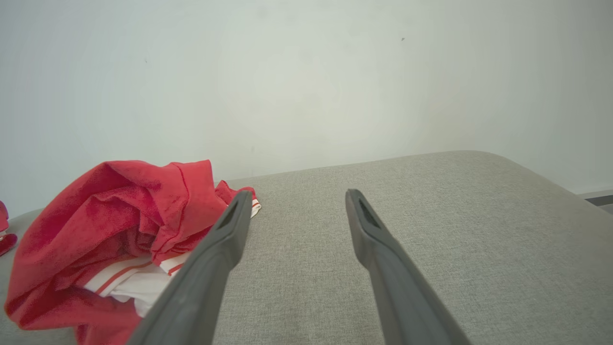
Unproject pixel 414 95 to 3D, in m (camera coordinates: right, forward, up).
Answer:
(0.260, 0.558, 0.231)

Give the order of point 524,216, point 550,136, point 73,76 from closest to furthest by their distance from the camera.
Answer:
point 524,216 → point 73,76 → point 550,136

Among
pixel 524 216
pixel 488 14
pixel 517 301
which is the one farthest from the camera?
pixel 488 14

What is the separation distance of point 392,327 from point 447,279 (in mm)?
178

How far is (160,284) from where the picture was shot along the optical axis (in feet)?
0.678

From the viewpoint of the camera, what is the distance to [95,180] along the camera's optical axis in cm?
17.7

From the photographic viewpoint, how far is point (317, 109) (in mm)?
576

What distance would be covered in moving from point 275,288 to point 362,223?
15.7 centimetres

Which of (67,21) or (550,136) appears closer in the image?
(67,21)

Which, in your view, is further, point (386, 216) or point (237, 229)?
point (386, 216)

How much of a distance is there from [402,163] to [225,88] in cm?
43.5

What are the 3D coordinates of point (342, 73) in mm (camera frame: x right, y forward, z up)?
(83, 538, 273)

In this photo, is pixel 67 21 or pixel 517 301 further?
pixel 67 21

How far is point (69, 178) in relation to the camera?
66.5 centimetres

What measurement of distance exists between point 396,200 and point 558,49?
603 millimetres

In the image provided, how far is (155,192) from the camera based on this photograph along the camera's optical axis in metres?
0.188

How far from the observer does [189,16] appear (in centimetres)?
48.6

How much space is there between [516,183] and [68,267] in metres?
0.513

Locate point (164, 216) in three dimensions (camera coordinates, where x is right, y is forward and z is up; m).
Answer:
(-0.112, 0.183, -0.020)

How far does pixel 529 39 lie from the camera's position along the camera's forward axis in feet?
1.625

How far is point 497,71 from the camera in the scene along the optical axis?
529 mm

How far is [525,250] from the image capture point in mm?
218

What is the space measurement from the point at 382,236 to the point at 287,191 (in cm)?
29.8
